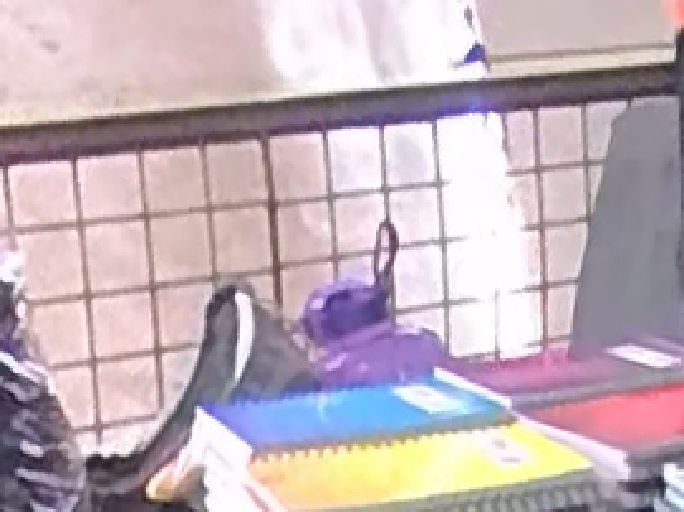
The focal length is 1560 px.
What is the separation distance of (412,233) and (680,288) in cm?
28.1

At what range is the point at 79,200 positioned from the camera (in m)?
1.19

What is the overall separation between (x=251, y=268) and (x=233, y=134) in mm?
117

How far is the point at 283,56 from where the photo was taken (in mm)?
2048

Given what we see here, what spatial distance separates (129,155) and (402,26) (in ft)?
2.68

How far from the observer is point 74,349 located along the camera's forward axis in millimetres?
1204

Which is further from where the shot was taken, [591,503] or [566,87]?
[566,87]

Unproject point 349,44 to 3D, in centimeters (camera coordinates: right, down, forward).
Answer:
(0.9, -26.5, 196.1)

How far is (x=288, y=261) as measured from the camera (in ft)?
4.18

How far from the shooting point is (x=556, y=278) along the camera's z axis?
1.44m

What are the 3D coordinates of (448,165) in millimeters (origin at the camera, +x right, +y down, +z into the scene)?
(94, -81, 1394)

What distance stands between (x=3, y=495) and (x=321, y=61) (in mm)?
1186

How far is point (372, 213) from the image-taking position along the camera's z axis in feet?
4.65

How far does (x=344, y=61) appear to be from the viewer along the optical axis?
77.94 inches

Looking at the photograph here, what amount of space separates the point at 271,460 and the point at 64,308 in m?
0.57

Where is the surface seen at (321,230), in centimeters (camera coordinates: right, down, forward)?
(-1.7, -2.1, 129.3)

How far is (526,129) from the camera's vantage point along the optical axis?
4.673 feet

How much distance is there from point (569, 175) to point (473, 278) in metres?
0.13

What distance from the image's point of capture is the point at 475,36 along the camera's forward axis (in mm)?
1949
